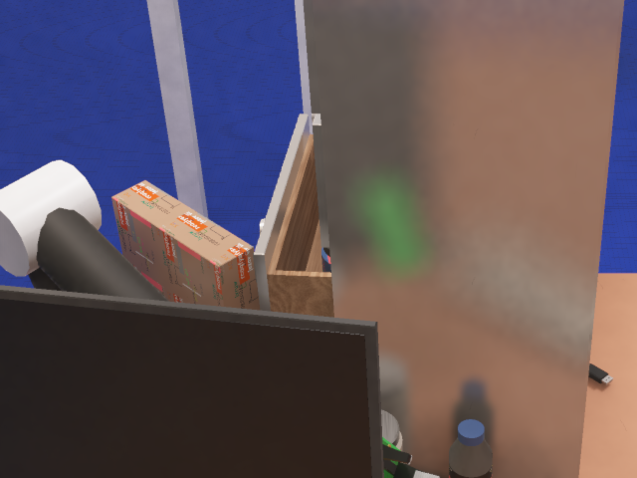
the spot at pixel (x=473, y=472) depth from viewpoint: 1.34m
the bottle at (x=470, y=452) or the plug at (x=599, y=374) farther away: The plug
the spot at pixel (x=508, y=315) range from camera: 1.28m
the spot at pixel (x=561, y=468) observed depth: 1.40m
